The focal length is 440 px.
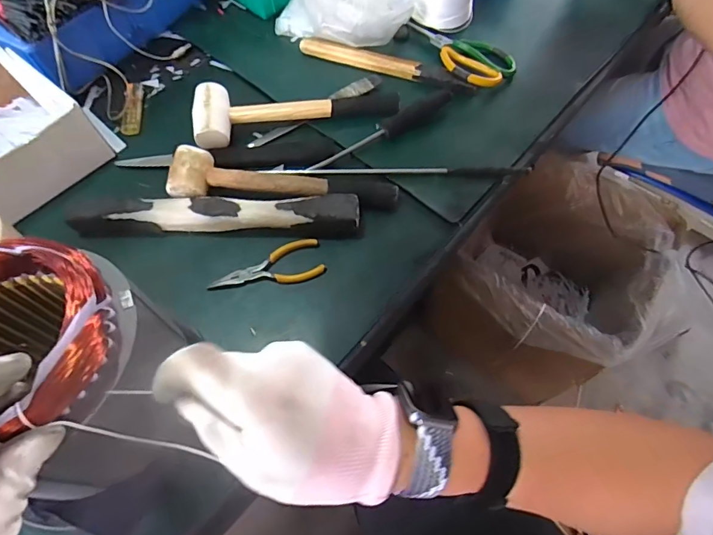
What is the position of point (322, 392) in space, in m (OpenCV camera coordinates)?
(-0.018, 0.068, 0.240)

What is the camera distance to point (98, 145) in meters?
0.545

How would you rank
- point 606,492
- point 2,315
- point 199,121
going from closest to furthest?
point 606,492
point 2,315
point 199,121

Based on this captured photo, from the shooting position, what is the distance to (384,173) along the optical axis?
1.715 ft

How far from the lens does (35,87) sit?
564 millimetres

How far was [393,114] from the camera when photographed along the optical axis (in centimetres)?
55.4

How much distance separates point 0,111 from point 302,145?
395 mm

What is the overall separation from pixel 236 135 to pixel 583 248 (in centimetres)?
83.1

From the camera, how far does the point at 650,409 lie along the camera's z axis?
115.3 cm

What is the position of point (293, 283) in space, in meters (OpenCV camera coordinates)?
(-0.066, 0.017, 0.466)

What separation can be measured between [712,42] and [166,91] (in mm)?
816

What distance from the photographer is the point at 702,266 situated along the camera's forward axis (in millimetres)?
1431

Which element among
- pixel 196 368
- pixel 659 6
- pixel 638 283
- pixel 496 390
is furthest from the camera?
pixel 496 390

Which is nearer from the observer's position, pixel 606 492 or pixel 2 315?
pixel 606 492

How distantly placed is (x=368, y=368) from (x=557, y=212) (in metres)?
0.633

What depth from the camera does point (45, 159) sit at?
1.647ft

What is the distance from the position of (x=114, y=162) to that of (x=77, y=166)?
0.143ft

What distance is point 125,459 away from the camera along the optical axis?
13.95 inches

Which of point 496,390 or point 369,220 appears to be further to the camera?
point 496,390

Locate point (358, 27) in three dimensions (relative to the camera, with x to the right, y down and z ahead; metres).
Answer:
(0.003, -0.327, 0.595)

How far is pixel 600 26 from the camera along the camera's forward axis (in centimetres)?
78.3

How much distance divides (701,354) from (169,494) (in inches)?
54.67

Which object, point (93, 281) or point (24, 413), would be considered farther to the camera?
point (93, 281)
